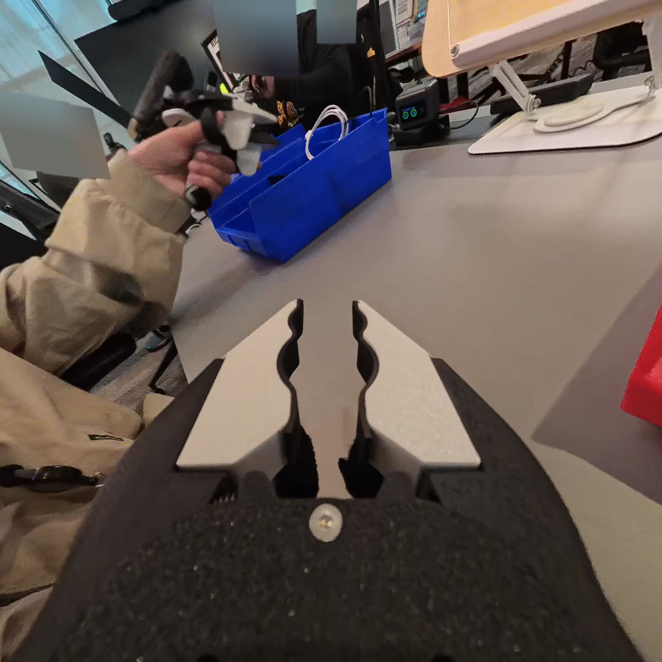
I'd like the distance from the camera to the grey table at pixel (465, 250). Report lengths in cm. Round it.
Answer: approximately 29 cm
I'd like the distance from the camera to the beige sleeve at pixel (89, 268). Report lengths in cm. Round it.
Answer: approximately 34 cm
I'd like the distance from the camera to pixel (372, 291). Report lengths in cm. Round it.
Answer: approximately 30 cm
